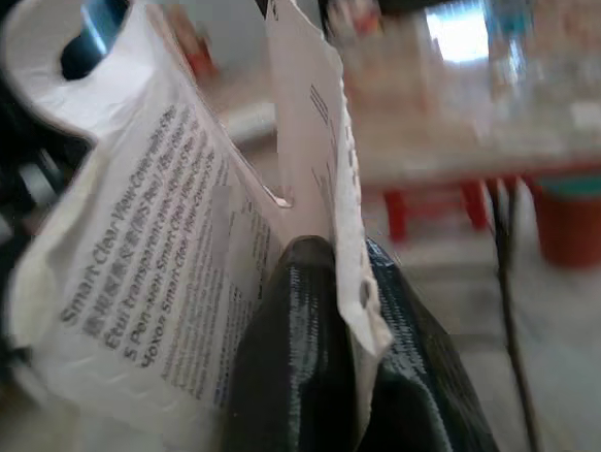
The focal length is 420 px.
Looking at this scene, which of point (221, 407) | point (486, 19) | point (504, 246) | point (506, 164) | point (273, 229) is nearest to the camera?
point (221, 407)

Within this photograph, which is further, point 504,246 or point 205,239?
point 504,246

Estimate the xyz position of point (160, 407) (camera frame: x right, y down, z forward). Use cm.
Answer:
(-2.1, 2.8, 6.4)

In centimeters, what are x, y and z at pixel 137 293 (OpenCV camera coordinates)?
(-2.6, 1.1, 6.7)

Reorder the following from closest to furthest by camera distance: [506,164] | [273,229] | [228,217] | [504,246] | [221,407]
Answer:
[221,407] → [228,217] → [273,229] → [506,164] → [504,246]

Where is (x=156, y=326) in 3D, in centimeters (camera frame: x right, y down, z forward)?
(-2.4, 1.6, 6.8)

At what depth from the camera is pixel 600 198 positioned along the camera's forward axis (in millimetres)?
1014

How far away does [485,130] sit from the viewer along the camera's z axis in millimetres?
437

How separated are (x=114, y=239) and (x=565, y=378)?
108.8 centimetres

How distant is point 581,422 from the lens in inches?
33.22

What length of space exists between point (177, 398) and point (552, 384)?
1060 mm

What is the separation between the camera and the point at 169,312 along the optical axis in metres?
0.072

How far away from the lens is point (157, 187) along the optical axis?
78 mm

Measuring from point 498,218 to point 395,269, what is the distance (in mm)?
814

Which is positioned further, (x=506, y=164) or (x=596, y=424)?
(x=596, y=424)

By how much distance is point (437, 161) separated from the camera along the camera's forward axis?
1.348ft

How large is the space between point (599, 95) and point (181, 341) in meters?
0.510

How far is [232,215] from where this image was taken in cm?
10.3

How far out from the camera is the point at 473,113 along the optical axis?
1.591ft

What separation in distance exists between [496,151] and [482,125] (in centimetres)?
6.7

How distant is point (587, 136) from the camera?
37.2 cm

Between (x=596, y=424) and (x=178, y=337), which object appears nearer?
(x=178, y=337)

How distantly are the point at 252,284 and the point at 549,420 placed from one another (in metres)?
0.996
